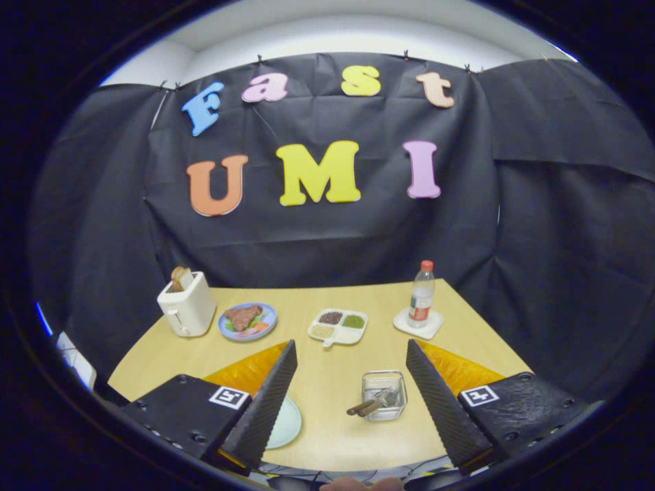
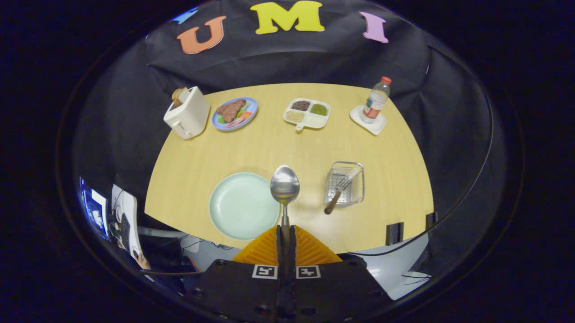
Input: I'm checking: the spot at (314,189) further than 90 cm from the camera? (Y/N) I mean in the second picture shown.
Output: N.
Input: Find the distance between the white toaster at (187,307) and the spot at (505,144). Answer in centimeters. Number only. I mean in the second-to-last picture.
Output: 146.3
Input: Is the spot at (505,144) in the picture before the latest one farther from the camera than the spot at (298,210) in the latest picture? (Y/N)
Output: Y.
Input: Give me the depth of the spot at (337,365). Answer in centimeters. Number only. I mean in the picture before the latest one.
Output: 45.3
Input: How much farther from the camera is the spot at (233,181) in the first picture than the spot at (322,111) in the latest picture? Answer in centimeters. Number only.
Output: 42.0
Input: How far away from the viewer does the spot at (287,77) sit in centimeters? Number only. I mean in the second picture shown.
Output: 72.0
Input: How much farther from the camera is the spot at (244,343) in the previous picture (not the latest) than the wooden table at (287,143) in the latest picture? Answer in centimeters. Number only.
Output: 8.9
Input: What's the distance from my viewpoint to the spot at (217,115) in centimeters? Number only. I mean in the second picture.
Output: 54.4
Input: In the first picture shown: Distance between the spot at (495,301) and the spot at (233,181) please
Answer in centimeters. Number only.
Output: 146.2
